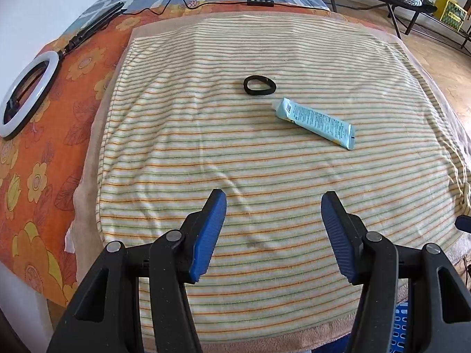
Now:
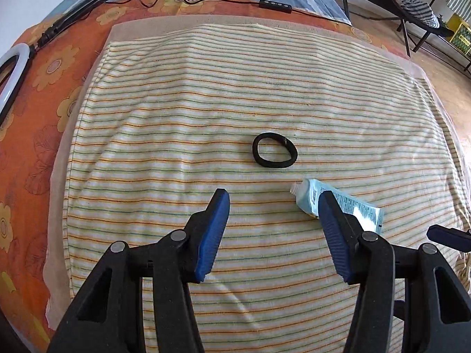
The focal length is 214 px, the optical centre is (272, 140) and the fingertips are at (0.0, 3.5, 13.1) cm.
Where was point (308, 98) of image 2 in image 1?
[286, 56]
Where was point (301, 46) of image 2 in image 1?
[279, 26]
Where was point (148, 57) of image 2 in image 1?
[166, 44]
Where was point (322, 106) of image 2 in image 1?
[297, 60]
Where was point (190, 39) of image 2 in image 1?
[195, 29]
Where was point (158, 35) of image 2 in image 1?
[171, 30]
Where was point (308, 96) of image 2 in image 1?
[285, 55]
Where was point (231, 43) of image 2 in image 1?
[226, 29]
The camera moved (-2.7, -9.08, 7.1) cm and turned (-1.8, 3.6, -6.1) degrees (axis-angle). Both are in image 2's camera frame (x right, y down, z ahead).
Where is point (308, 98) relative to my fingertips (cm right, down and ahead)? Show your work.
In image 1: (286, 56)
Lens distortion: too large to triangulate
Depth ≈ 24.4 cm
Right of the camera ≈ 4.3 cm
Down from the camera ≈ -5.0 cm
Offset = (right, down, depth) − fingertips = (4.3, -5.0, 24.4) − (0.0, 3.5, 13.1) = (4.3, -8.5, 11.3) cm
If I closed now, would that point be between the fingertips? no
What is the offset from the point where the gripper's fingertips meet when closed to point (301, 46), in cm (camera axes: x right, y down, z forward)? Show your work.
In image 1: (279, 26)
Lens distortion: too large to triangulate
Depth ≈ 29.0 cm
Right of the camera ≈ 4.2 cm
Down from the camera ≈ -13.9 cm
Offset = (right, down, depth) − fingertips = (4.2, -13.9, 29.0) − (0.0, 3.5, 13.1) = (4.2, -17.4, 15.9) cm
If I closed now, would that point be between the fingertips? no
